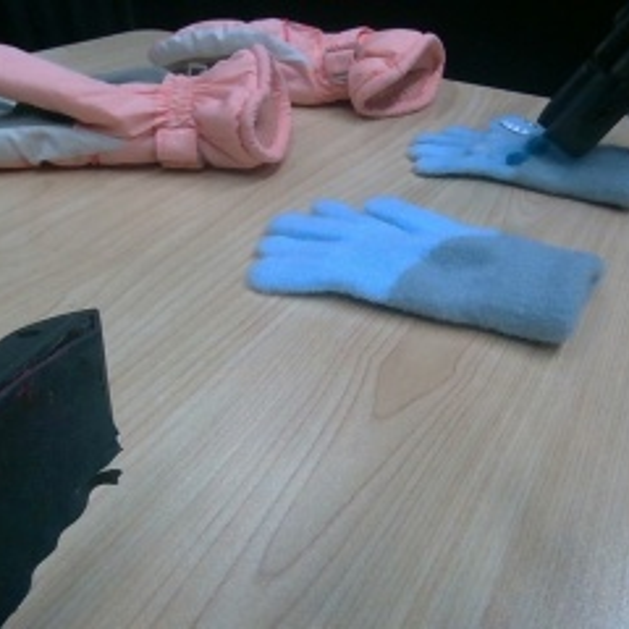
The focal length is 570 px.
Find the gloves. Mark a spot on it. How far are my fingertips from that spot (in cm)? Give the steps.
Where the fingertips would meet: pixel (381, 352), depth: about 11.4 cm
Gloves: pixel (425, 263), depth: about 22.2 cm
Ahead = object depth - fingertip depth = 22.2 - 11.4 = 10.8 cm
Right of the fingertips: about 2.7 cm
Down from the fingertips: about -2.8 cm
Straight-line distance = sqrt(ahead^2 + right^2 + down^2) = sqrt(10.8^2 + 2.7^2 + (-2.8)^2) = 11.5 cm
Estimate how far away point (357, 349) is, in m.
0.199
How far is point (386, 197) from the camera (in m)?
0.272
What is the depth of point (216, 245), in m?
0.254
